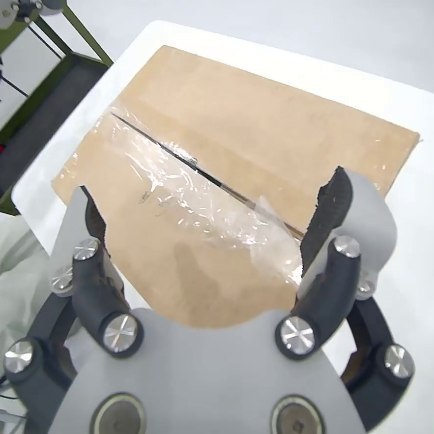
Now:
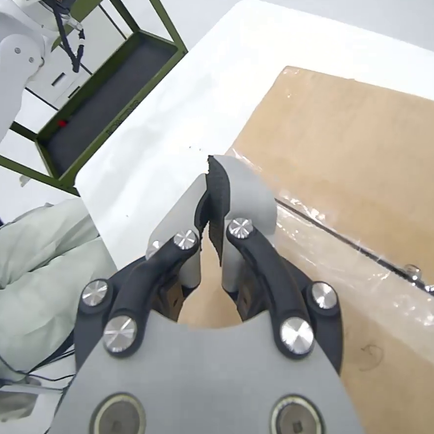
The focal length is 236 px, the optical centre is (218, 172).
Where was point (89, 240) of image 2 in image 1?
[33, 254]
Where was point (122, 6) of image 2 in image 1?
[52, 31]
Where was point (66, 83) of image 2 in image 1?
[2, 109]
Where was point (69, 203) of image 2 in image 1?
[9, 221]
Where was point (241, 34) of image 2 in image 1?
[154, 49]
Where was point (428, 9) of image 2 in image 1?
[334, 14]
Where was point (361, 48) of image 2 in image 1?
[246, 52]
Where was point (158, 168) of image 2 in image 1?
hidden
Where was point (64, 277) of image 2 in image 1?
[10, 290]
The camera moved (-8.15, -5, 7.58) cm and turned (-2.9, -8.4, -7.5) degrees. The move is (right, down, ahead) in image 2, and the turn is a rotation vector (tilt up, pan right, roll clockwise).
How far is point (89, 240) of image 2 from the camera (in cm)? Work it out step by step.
In image 1: (33, 254)
Lens distortion: too large to triangulate
Depth by eye ≈ 57.7 cm
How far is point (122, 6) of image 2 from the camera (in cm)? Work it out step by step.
In image 1: (52, 31)
Lens distortion: too large to triangulate
Depth by eye ≈ 87.8 cm
